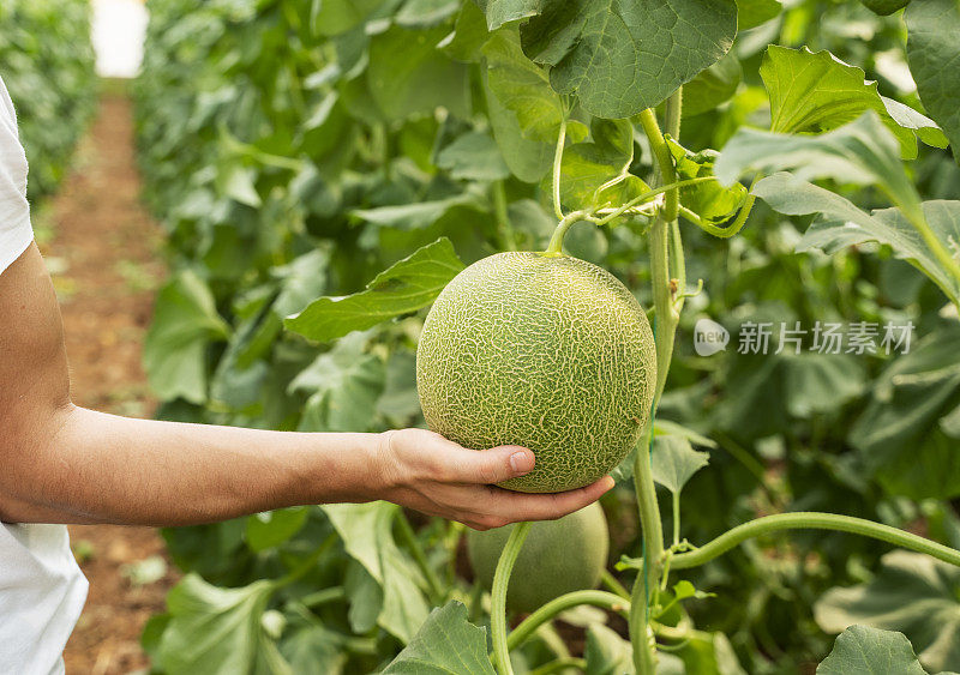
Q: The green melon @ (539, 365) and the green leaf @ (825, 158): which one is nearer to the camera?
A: green leaf
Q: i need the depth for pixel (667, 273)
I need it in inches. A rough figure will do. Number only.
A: 43
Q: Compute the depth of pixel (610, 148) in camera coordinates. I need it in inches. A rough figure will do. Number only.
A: 43
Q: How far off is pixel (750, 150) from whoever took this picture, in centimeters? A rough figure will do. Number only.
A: 80
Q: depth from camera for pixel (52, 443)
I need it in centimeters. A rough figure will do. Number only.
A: 103
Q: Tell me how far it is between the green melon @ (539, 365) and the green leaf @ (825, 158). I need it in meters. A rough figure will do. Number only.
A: 0.25
